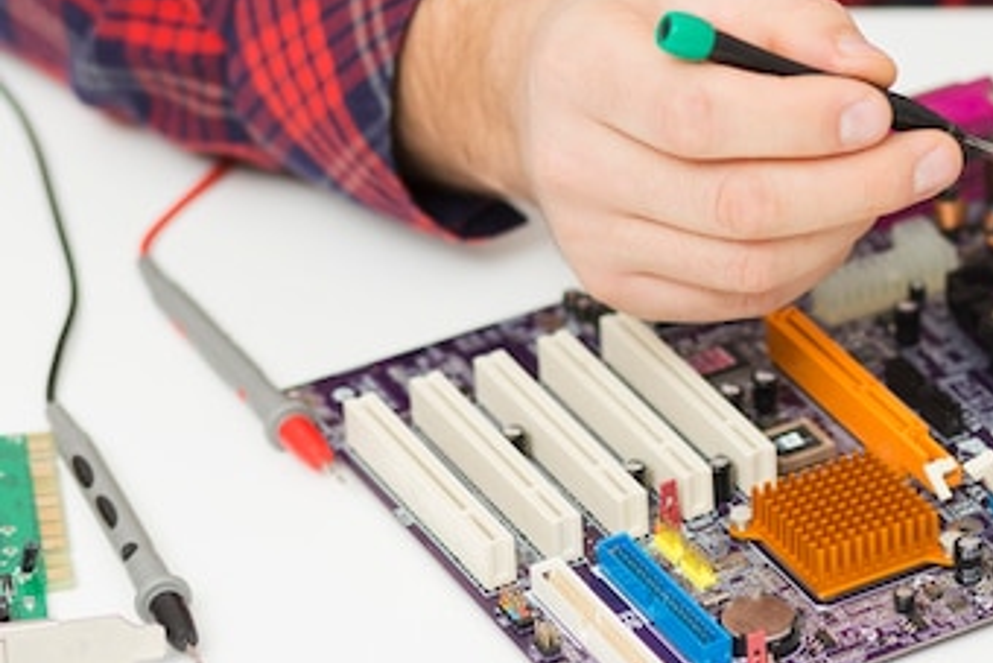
Operator: Please compute the straight-line distance between the red test lead @ 240,372 and the motherboard @ 845,460.
Robot: 16.2 cm
Operator: What depth does the camera see the red test lead @ 240,372 at?
Robot: 102.9 cm
